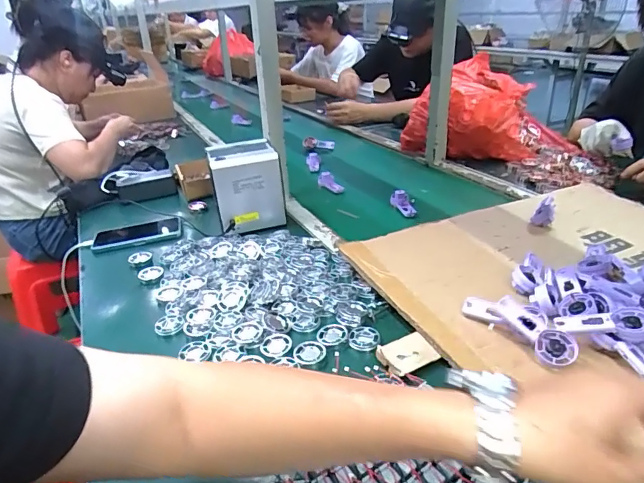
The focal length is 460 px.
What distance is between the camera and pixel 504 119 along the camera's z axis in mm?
1118

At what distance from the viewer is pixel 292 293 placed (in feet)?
2.185

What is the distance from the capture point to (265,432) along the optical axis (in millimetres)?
338

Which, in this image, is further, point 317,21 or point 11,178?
point 317,21

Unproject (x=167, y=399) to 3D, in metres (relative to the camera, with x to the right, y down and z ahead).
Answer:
(-0.116, 0.119, 0.342)

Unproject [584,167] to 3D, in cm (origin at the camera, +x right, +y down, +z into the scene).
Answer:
(60.6, -17.2, 106.7)

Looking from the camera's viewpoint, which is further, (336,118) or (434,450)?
(336,118)

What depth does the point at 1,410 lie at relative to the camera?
0.843 feet

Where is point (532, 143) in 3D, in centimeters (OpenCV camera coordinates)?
(56.8, -26.6, 124.8)

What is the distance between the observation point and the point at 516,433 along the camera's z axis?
0.993 ft

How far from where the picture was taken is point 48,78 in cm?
134.3

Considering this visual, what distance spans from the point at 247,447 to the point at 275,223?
573 mm

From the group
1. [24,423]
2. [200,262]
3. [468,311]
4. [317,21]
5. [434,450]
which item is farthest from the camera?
[317,21]

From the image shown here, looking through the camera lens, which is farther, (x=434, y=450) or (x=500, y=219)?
(x=500, y=219)

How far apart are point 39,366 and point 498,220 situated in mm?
706

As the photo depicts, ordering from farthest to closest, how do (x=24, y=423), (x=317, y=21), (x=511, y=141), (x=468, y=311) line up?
(x=317, y=21) → (x=511, y=141) → (x=468, y=311) → (x=24, y=423)

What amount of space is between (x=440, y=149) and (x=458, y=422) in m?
0.963

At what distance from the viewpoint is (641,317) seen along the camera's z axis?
1.620ft

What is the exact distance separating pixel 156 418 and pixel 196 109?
2.221m

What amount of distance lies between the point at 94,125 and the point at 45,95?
0.939 feet

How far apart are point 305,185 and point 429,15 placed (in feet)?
2.674

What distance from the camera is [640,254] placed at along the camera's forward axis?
27.42 inches

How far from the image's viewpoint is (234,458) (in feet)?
1.118
